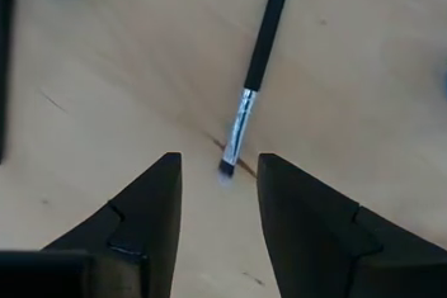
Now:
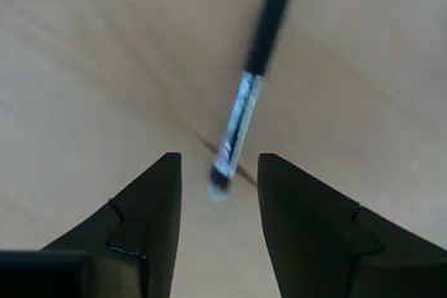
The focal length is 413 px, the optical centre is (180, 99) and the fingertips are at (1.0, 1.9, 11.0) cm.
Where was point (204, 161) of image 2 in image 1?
[215, 156]
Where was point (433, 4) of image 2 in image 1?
[378, 40]
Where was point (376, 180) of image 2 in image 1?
[345, 170]
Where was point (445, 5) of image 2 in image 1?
[387, 41]
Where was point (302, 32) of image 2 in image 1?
[287, 58]
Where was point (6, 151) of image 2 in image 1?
[68, 148]
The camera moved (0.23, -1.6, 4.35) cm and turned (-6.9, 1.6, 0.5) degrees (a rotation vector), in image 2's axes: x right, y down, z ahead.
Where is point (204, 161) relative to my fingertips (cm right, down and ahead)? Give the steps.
In image 1: (215, 156)
Lens distortion: small
Corrected for the turn = (215, 156) rotated by (6.9, -1.6, -0.5) degrees = (203, 106)
Disparity in y = 106 - 161 = -55 px
Pixels from centre = 106 - 99 = 7 px
Depth = (focal length * move down - pixels from centre * move ahead) / disparity = (413 * (-1.6) - 7 * 4.35) / (-55) = (-660.8 - 30.45) / (-55) = -691.25 / (-55) = 12.6 cm
Right of the camera = (x - centre x) * depth / focal length = (204 - 180) * 12.6 / 413 = 0.7 cm
Down from the camera = (y - centre y) * depth / focal length = (161 - 99) * 12.6 / 413 = 1.9 cm
Offset = (right, down, depth) - fingertips = (0.7, 1.9, 12.6) - (1.0, 1.9, 11.0) = (-0.3, 0.0, 1.6) cm
If I closed now, would that point be between the fingertips? no
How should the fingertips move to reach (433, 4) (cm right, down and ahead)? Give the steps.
In image 1: (378, 40)
Lens distortion: small
Corrected for the turn = (378, 40) rotated by (6.9, -1.6, -0.5) degrees = (368, -12)
Disparity in x = 368 - 433 = -65 px
Pixels from centre = 368 - 180 = 188 px
Depth = (focal length * move right - pixels from centre * move ahead) / disparity = (413 * 0.23 - 188 * 4.35) / (-65) = (94.99 - 817.8) / (-65) = -722.81 / (-65) = 11.1 cm
Right of the camera = (x - centre x) * depth / focal length = (433 - 180) * 11.1 / 413 = 6.8 cm
Down from the camera = (y - centre y) * depth / focal length = (4 - 99) * 11.1 / 413 = -2.6 cm
Offset = (right, down, depth) - fingertips = (6.8, -2.6, 11.1) - (1.0, 1.9, 11.0) = (5.8, -4.5, 0.1) cm
If I closed now, would that point be between the fingertips? no
